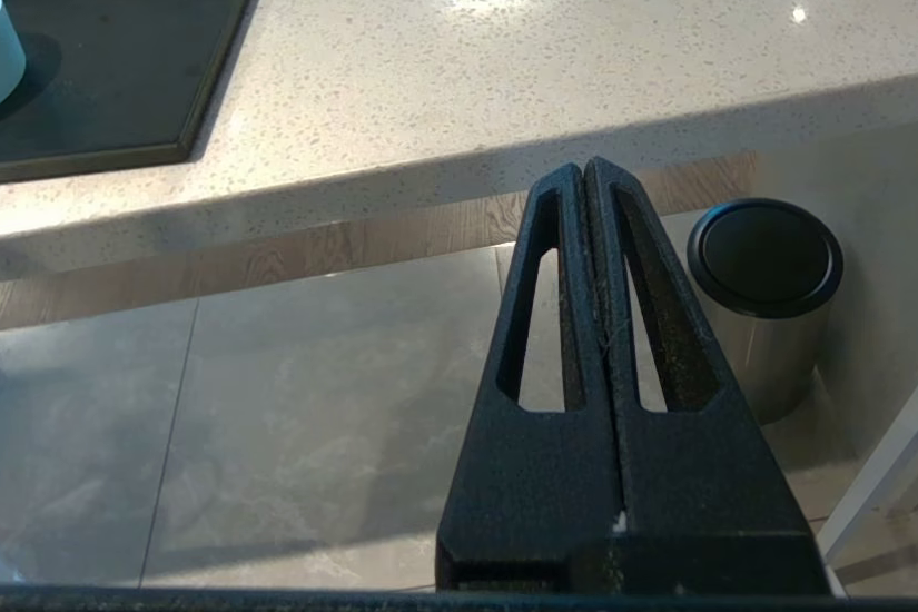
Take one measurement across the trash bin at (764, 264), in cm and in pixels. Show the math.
Actual size ≈ 26.5 cm
Edge pixels: (735, 201), (813, 367)
Size in pixels = √((813 − 735)² + (367 − 201)²) = 183 px
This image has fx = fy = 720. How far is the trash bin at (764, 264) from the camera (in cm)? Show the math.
Distance = focal length × actual size / size in pixels = 720 × 26.5 / 183 = 104.3 cm
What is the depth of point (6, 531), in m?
1.136
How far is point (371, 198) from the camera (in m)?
0.402
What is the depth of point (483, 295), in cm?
132.9
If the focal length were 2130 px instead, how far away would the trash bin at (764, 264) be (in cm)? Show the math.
Distance = focal length × actual size / size in pixels = 2130 × 26.5 / 183 = 308.4 cm
